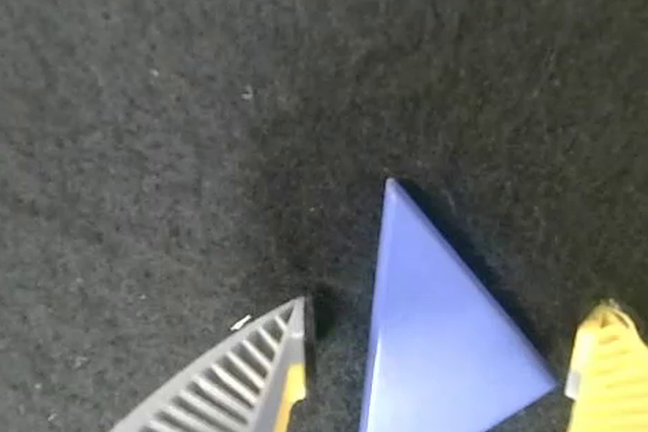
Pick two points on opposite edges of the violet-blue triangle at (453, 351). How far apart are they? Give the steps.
Real size ≈ 3.3 cm
Opposite edges: (367, 342), (544, 361)
Size in pixels = √((544 − 367)² + (361 − 342)²) = 178 px
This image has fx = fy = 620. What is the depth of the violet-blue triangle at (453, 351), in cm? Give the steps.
Distance from the camera = focal length × real size / size in pixels = 620 × 3.3 / 178 = 11.5 cm
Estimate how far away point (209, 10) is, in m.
0.105
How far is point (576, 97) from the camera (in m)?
0.105
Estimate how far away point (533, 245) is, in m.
0.113
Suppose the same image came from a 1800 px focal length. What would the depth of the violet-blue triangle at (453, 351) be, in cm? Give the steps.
Distance from the camera = focal length × real size / size in pixels = 1800 × 3.3 / 178 = 33.4 cm
